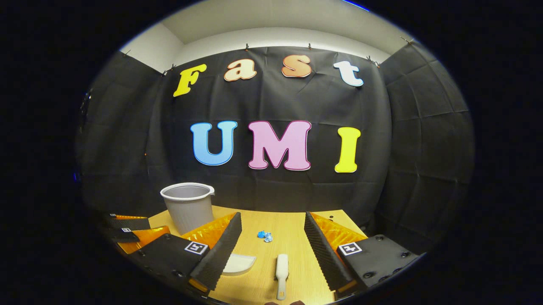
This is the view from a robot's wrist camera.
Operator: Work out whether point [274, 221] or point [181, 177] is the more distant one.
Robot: Point [181, 177].
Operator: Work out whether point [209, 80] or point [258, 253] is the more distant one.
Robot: Point [209, 80].
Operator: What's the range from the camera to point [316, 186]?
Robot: 74.6 centimetres.
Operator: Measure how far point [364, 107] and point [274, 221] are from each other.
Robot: 96.7 centimetres.
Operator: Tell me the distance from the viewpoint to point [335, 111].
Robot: 70.2 centimetres.
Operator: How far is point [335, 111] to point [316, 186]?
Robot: 51.7 centimetres.
